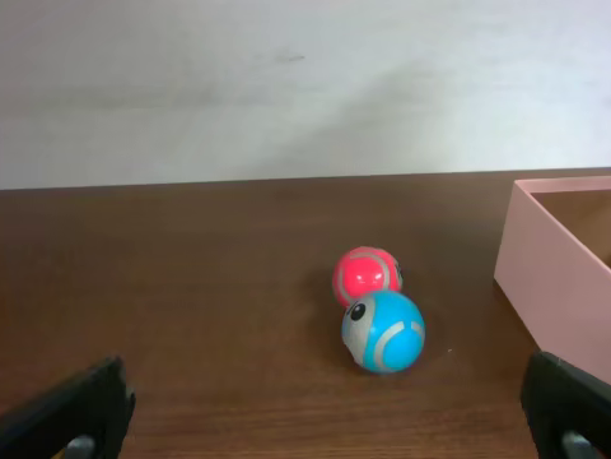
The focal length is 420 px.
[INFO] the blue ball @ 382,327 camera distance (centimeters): 27.6
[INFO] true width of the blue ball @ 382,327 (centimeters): 5.6
